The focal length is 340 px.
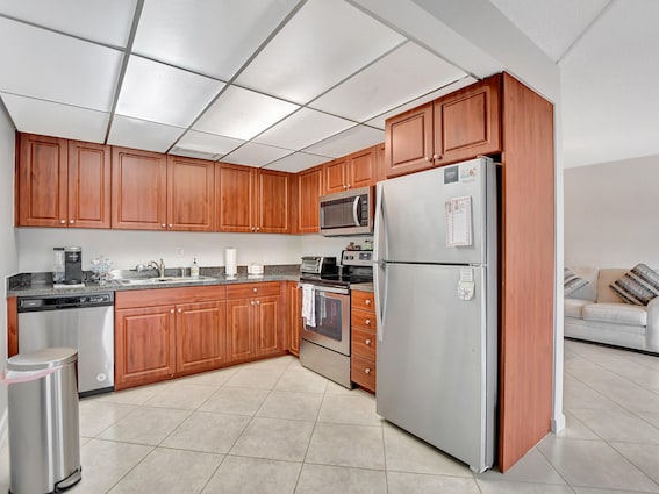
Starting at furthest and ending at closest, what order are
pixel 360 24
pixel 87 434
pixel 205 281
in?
pixel 205 281
pixel 87 434
pixel 360 24

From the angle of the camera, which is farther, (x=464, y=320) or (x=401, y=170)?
(x=401, y=170)

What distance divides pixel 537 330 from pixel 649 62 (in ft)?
6.41

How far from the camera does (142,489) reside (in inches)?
68.6

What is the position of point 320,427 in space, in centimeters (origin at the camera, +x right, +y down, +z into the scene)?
(-7, 128, 239)

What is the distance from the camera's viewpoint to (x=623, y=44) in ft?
6.80

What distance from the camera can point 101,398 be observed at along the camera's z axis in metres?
2.81

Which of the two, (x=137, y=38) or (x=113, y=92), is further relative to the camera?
(x=113, y=92)

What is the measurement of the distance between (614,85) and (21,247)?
5180 mm

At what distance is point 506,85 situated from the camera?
1.91m

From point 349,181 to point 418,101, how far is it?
1.43 m

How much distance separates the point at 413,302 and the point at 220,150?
2.55m

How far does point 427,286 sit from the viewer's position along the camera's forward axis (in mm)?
2096

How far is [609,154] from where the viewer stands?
4.59 m

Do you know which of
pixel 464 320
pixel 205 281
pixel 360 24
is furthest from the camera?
pixel 205 281

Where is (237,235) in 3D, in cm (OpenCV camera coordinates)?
(-119, -15, 432)

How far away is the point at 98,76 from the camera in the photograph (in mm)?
1992

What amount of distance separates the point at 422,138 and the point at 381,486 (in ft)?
6.94

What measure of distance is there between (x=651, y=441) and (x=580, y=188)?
13.8 ft

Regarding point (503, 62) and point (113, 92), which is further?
point (113, 92)

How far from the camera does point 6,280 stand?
8.11ft

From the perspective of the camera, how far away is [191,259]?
3952 millimetres

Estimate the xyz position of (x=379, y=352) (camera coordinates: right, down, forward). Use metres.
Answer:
(0.36, 0.78, 2.47)
